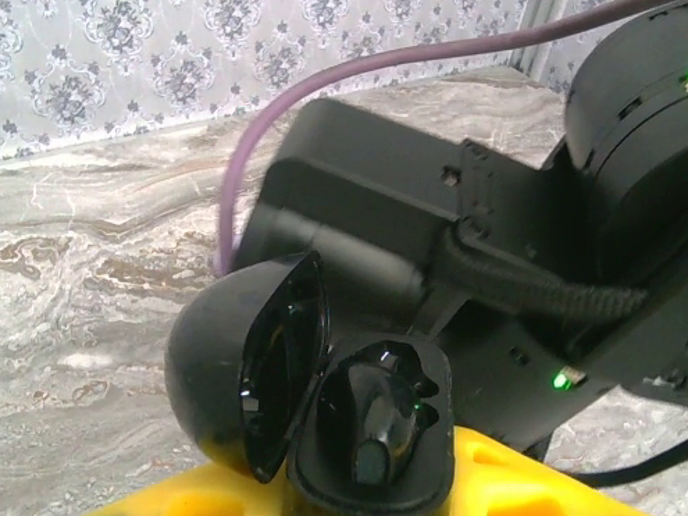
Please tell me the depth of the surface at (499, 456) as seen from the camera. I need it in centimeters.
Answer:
Around 8 centimeters.
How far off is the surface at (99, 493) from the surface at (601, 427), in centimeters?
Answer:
Around 32 centimeters.
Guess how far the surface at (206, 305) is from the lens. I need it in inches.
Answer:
Around 3 inches.
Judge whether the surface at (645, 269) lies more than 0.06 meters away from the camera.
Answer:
Yes.
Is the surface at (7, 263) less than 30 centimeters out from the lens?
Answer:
No.
